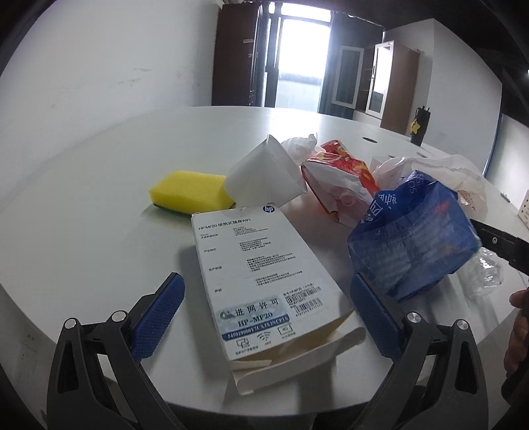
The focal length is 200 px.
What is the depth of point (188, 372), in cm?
8.9
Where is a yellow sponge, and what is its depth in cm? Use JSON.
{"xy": [190, 193], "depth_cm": 19.6}
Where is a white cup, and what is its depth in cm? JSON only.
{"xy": [267, 175], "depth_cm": 17.3}
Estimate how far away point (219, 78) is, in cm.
192.3
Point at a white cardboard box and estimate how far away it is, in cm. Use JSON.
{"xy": [283, 317], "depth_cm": 9.6}
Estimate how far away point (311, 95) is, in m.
2.980
